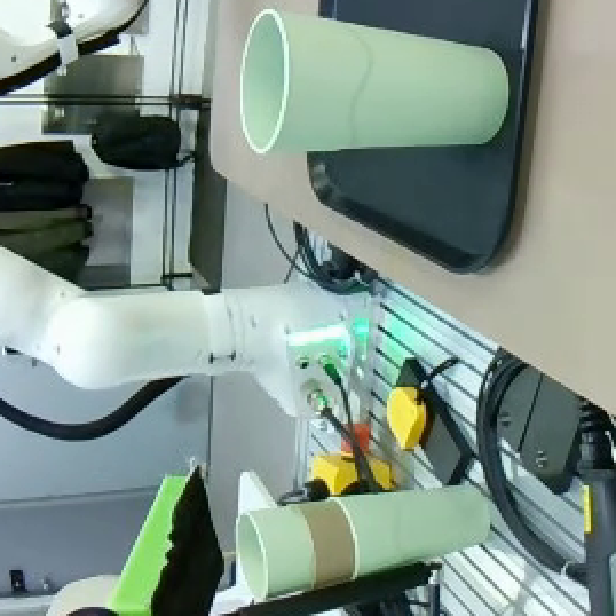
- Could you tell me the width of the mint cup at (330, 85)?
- Approx. 7.3 centimetres.
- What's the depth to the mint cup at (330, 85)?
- Approx. 45.8 centimetres.
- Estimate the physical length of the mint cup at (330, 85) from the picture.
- Approx. 17.3 centimetres.
